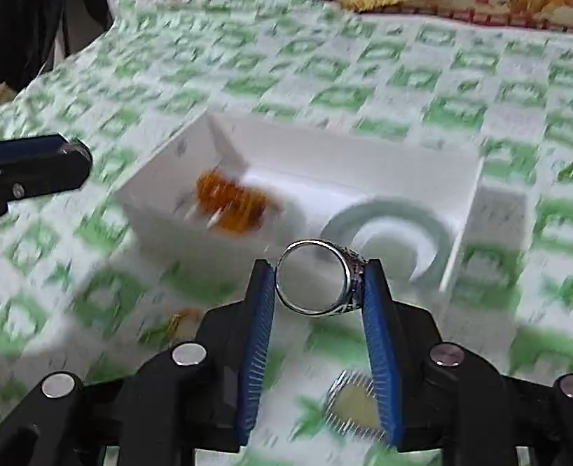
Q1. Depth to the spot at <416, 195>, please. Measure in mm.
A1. 237 millimetres

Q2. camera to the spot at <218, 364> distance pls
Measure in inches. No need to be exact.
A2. 3 inches

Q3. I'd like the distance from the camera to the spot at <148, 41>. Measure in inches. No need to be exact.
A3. 22 inches

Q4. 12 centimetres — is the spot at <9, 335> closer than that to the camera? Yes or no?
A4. no

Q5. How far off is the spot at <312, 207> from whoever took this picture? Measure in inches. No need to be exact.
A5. 10 inches

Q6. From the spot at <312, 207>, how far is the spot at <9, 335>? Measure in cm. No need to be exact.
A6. 21 centimetres

